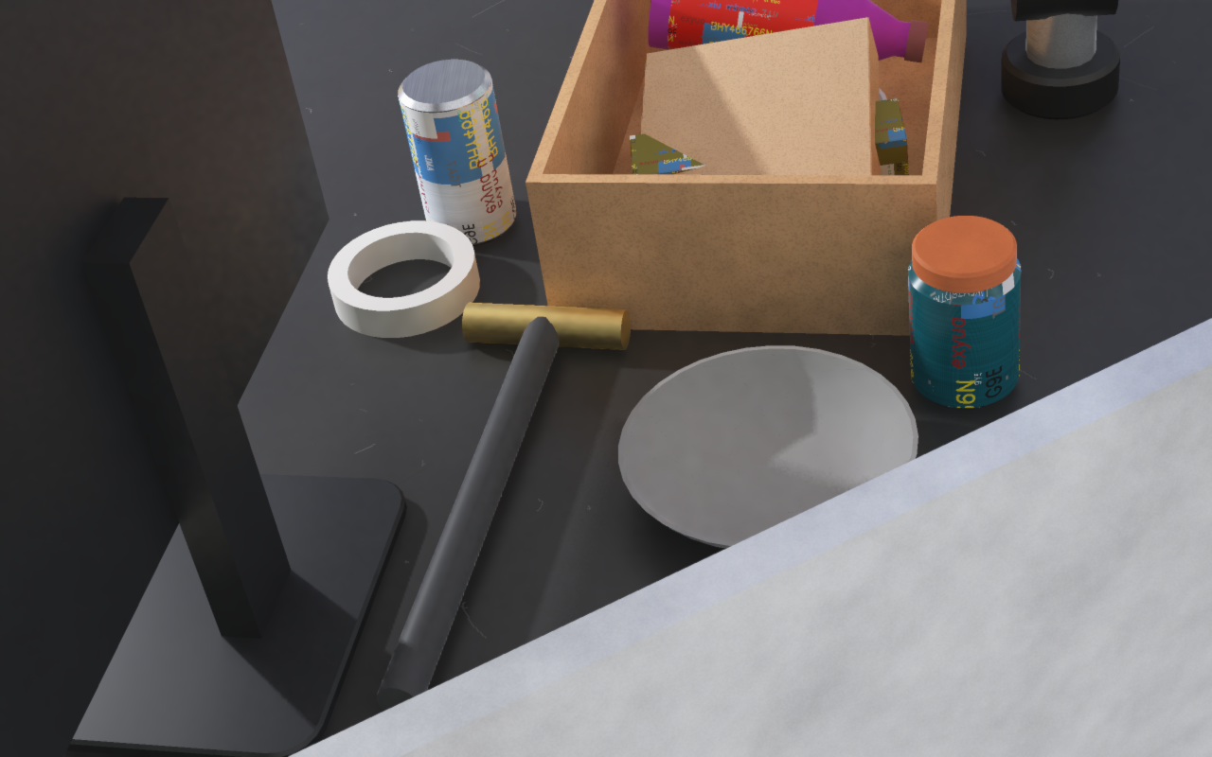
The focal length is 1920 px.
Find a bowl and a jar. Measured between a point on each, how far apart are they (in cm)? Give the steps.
Bowl: at (760, 439), depth: about 118.7 cm
Jar: at (964, 311), depth: about 113.4 cm
Offset in the image plane: about 14.0 cm
Depth offset = 118.7 - 113.4 = 5.3 cm
Total distance = sqrt(offset in the image plane^2 + depth offset^2) = sqrt(14.0^2 + 5.3^2) = 15.0 cm
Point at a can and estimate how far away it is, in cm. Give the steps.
Location: (458, 149)
Edges: (439, 60), (476, 245)
Span in pixels = sqrt((476 - 439)^2 + (245 - 60)^2) = 189 px
True span: about 13.4 cm
Depth = focal length * true span / span in pixels = 1920 * 13.4 / 189 = 136.1 cm
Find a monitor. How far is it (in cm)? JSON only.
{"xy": [159, 393], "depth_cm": 98.4}
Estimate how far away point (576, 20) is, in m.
1.62
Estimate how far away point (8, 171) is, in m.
0.87
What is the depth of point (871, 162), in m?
1.27
